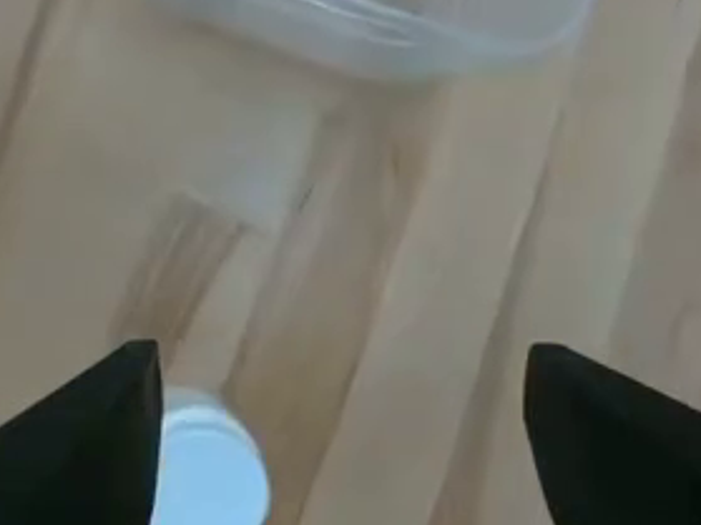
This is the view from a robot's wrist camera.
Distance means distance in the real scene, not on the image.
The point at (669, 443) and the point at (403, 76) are 242 millimeters apart.
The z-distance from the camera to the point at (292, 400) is 292 millimeters.
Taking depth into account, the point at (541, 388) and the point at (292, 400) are 196 millimeters apart.
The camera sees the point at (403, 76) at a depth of 304 millimeters.
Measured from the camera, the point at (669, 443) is 79 millimeters away.
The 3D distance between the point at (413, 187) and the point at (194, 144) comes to 82 millimeters.
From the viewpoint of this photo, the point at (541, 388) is 104 millimeters away.
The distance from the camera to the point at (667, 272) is 333 millimeters.
